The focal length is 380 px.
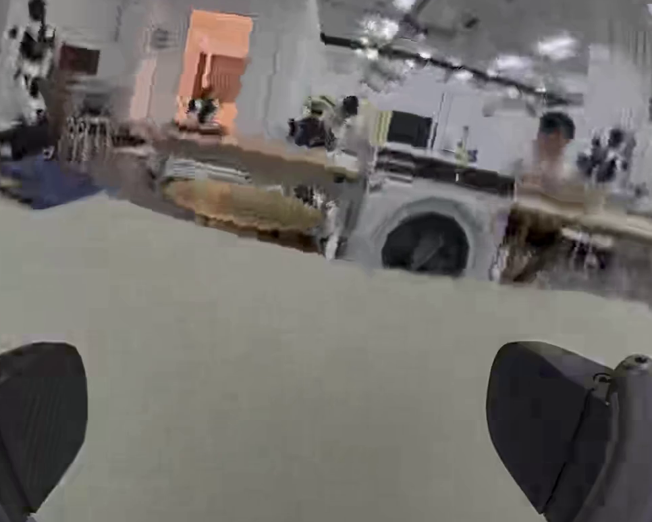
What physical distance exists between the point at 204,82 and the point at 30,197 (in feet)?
19.422

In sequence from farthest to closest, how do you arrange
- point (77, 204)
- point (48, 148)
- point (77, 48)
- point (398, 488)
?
point (77, 48)
point (48, 148)
point (77, 204)
point (398, 488)

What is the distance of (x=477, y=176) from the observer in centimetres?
133.5

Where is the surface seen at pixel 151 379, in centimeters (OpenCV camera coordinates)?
(-18.5, 13.9, 39.1)

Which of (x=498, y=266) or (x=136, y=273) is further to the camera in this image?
(x=498, y=266)

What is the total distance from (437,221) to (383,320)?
2.760 ft

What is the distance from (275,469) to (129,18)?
20.703ft

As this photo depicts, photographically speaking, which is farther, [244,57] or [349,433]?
[244,57]

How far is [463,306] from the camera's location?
814 mm

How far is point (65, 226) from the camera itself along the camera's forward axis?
64.6cm

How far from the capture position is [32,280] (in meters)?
0.452

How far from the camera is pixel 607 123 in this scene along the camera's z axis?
5.085 metres

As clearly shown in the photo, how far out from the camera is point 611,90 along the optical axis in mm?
4879

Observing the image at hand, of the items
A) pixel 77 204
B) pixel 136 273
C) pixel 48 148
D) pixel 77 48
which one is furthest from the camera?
pixel 77 48

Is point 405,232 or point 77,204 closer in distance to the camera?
point 77,204

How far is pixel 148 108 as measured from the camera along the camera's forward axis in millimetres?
5548

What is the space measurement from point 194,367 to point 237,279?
10.90 inches

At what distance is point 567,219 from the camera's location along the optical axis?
1397mm

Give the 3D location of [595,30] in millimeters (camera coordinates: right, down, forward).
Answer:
(5002, -3631, 4921)

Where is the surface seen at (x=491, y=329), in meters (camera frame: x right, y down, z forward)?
(0.325, 0.147, 0.726)

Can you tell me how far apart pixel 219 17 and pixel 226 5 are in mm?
243

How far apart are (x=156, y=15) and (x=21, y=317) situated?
6.173 meters

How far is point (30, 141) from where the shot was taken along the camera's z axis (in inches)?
99.25
